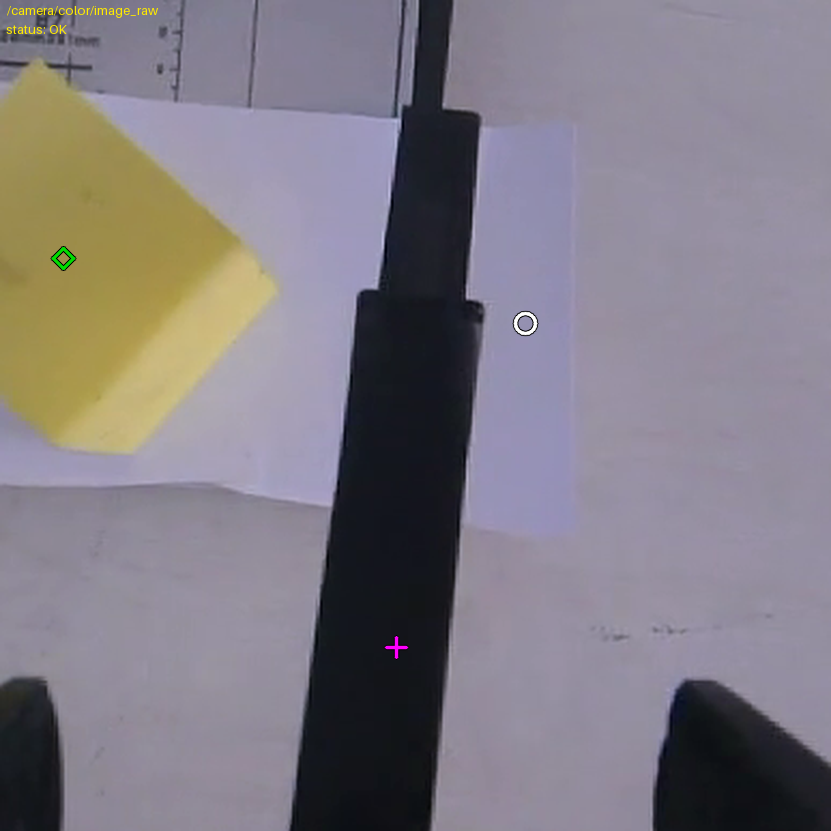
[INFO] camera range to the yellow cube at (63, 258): 0.23m
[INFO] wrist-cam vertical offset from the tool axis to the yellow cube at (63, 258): Up: 0.04m
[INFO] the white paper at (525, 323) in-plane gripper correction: Right: 0.04m and up: 0.01m
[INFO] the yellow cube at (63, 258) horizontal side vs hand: Left
